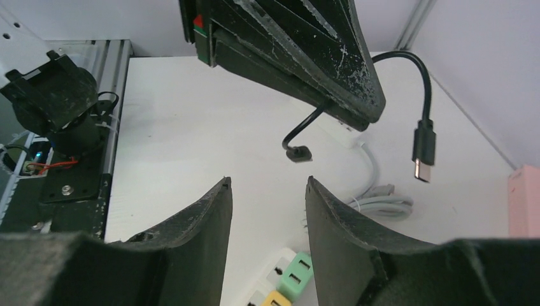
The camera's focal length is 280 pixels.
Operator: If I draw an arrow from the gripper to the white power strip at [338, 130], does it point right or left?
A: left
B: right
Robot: B
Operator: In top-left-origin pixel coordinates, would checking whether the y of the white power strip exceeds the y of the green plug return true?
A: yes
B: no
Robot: B
